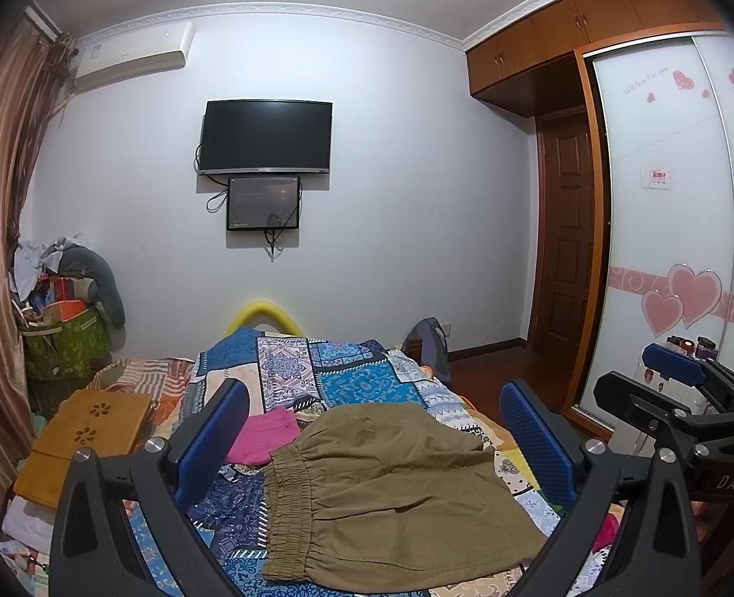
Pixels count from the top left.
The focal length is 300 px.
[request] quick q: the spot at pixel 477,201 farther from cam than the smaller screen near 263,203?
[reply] Yes
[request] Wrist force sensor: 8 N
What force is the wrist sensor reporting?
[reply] 8 N
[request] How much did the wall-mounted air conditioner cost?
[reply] The photo doesn't show its price, so I can't tell.
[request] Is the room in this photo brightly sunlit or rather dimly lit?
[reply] Rather dimly lit
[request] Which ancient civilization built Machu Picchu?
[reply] The Inca civilization built Machu Picchu.
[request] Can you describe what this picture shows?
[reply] A bedroom seen from between gripper jaws, with an olive garment laid out on a patterned bed cover and a screen mounted on the far wall.
